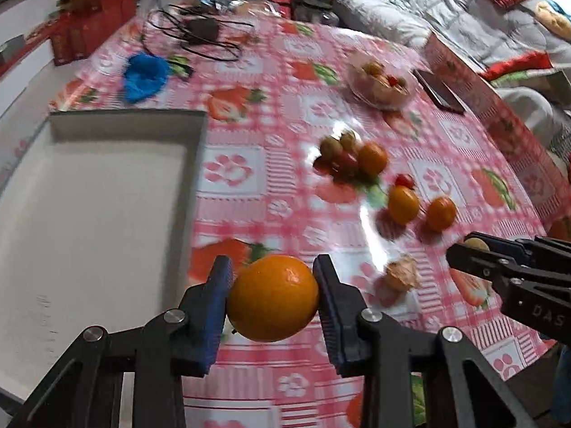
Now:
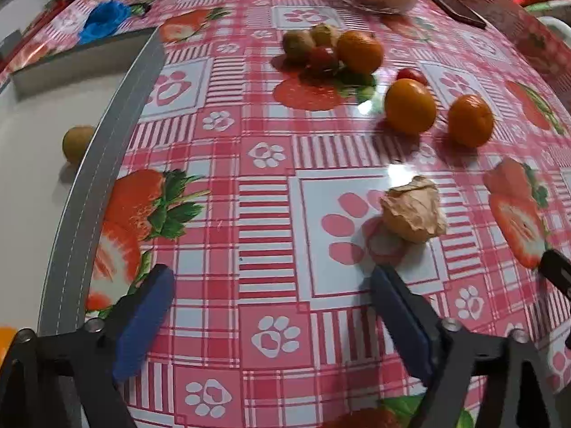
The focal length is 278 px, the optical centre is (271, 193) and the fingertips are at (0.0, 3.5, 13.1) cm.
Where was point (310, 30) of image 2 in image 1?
[339, 137]
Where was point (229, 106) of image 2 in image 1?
[285, 196]
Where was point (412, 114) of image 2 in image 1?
[404, 211]
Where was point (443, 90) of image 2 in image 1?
[424, 186]
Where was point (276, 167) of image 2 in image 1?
[321, 244]
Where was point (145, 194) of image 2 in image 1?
[237, 258]
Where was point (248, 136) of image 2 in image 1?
[301, 222]
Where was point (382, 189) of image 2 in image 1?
[385, 260]
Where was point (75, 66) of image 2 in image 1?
[127, 125]
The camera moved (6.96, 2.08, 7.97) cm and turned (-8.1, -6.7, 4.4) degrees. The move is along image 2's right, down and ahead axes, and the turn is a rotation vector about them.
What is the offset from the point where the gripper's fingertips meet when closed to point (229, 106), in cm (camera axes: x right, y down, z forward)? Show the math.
Same point in image 1: (285, 196)
Lens distortion: small
Corrected for the turn = (285, 196) rotated by (8.1, 6.7, -4.4) degrees = (317, 154)
Parallax in x = 317 − 229 = 88 px
Pixels from centre = 317 − 271 = 46 px
Depth = (focal length × move right − pixels from centre × move ahead) / parallax = (278 × 6.96 − 46 × 7.97) / 88 = (1934.88 − 366.62) / 88 = 1568.26 / 88 = 17.8 cm
Right of the camera ≈ -2.8 cm
Down from the camera ≈ -5.8 cm
Offset = (right, down, depth) − fingertips = (-2.8, -5.8, 17.8) − (0.0, 3.5, 13.1) = (-2.8, -9.3, 4.7) cm
Would closing now pinch that exact spot? no
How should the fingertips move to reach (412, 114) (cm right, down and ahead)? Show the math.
Same point in image 1: (404, 211)
Lens distortion: too large to triangulate
Estimated depth ≈ 14.2 cm
Right of the camera ≈ 8.2 cm
Down from the camera ≈ -4.6 cm
Offset = (right, down, depth) − fingertips = (8.2, -4.6, 14.2) − (0.0, 3.5, 13.1) = (8.2, -8.1, 1.1) cm
Would closing now pinch that exact spot? no
